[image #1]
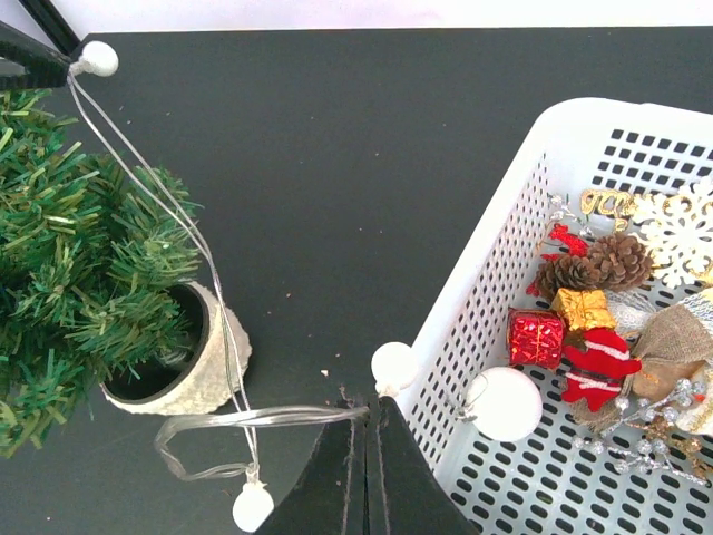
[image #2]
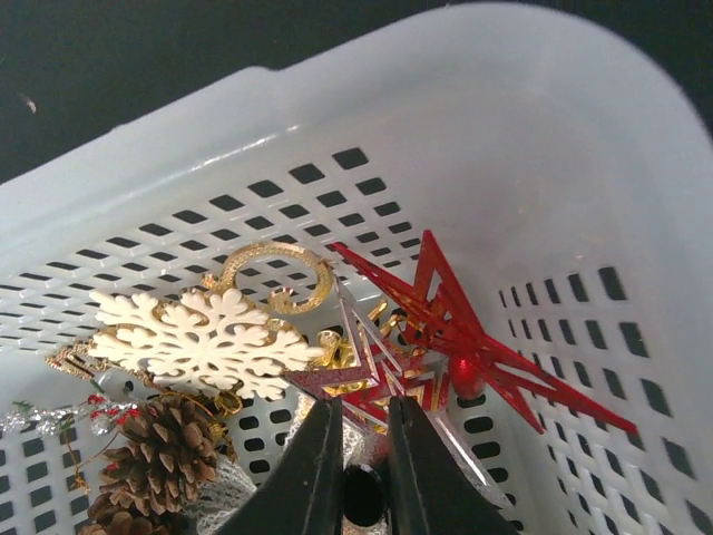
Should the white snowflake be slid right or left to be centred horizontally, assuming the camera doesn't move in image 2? Right.
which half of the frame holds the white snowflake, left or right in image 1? Right.
